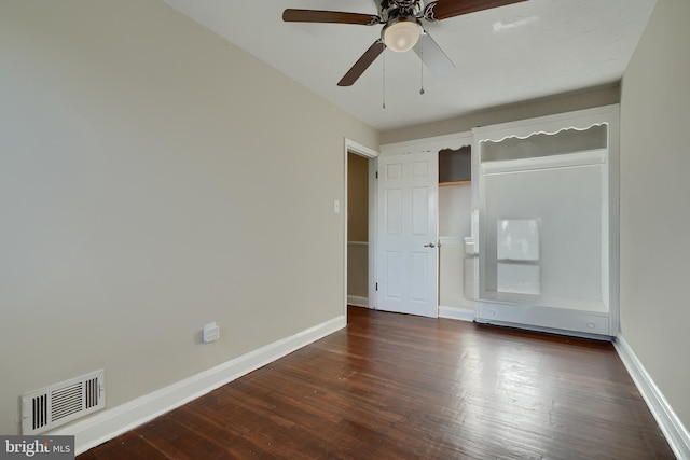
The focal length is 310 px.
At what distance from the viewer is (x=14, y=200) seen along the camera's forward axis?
1.36 m

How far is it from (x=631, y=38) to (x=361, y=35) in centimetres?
192

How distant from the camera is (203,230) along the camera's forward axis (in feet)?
6.93

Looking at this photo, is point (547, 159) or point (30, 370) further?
point (547, 159)

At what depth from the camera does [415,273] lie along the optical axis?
4.07 m

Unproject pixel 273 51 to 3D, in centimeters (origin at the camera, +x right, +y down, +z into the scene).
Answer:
(-55, -137, 240)

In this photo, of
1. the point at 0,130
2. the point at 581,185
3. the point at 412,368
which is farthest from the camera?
the point at 581,185

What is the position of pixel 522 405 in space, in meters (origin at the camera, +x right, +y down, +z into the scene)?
(1.10, 1.09, 1.95)

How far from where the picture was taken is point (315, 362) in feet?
8.52

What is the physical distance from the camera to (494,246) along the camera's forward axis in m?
3.92

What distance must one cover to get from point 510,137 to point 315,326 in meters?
3.00

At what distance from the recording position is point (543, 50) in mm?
2383

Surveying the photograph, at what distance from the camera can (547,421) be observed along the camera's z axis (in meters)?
1.78

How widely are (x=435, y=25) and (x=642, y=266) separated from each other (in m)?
2.22

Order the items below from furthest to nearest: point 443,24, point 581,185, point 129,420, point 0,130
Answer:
point 581,185 → point 443,24 → point 129,420 → point 0,130

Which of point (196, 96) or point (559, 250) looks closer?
point (196, 96)

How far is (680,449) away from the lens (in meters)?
1.49

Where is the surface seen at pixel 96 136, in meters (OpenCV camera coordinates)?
(-1.28, -0.48, 1.61)

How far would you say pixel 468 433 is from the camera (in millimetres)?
1669

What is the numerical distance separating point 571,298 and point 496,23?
9.98ft

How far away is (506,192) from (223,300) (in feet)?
11.4

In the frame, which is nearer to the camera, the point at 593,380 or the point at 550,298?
the point at 593,380

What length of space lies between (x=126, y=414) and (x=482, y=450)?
1.86 metres
